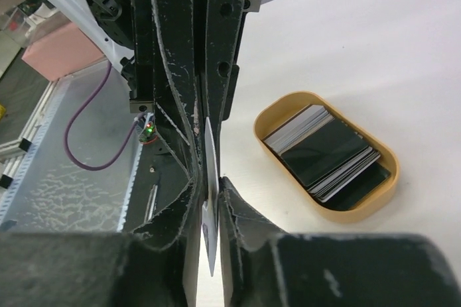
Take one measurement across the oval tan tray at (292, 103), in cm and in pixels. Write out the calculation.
Real size ≈ 19.2 cm
Edges: (278, 99), (380, 208)
Size in pixels = sqrt((380 - 278)^2 + (208 - 99)^2) = 149 px
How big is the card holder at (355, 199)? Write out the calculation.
Real size ≈ 19.1 cm
Edges: (275, 102), (380, 207)
Size in pixels = sqrt((380 - 275)^2 + (207 - 102)^2) = 148 px
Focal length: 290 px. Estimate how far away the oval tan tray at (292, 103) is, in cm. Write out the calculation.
Depth = focal length * real size / size in pixels = 290 * 19.2 / 149 = 37.4 cm
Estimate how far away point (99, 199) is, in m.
0.52
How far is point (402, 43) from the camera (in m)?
0.42
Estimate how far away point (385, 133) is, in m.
0.36
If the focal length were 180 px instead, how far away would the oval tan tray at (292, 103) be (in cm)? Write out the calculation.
Depth = focal length * real size / size in pixels = 180 * 19.2 / 149 = 23.2 cm
